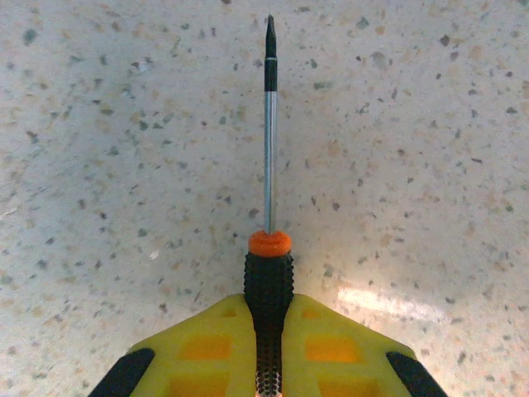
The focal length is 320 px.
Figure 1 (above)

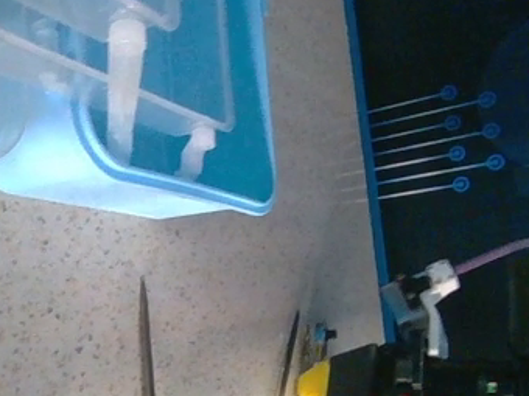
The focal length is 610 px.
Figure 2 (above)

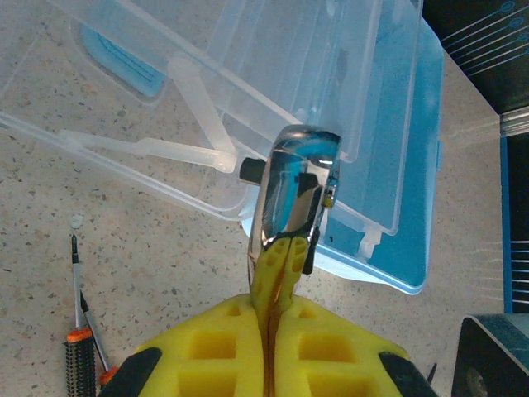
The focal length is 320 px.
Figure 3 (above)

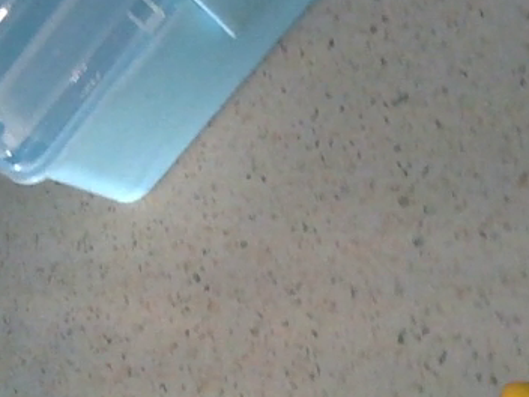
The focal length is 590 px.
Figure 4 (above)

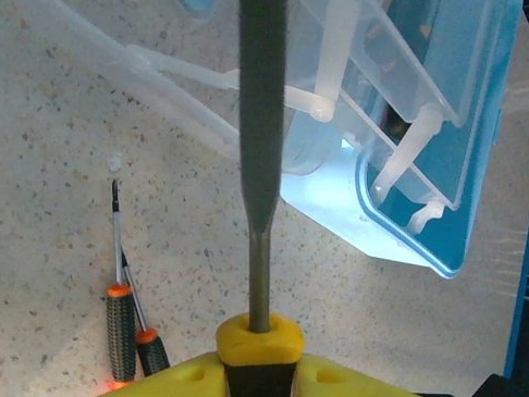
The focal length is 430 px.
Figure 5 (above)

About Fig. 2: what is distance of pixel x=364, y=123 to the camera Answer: Maybe 76.9 cm.
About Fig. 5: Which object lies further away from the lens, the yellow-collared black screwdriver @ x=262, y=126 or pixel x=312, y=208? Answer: Looks like pixel x=312, y=208.
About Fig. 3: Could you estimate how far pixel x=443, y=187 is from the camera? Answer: Maybe 45.6 cm.
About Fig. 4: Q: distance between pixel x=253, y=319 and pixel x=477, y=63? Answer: About 13.8 cm, straight-line.
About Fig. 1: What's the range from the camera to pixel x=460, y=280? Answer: The depth is 9.8 cm.
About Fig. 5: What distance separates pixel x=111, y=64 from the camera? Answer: I'd say 20.0 cm.
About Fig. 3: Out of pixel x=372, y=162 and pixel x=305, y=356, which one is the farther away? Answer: Pixel x=372, y=162 is deeper.
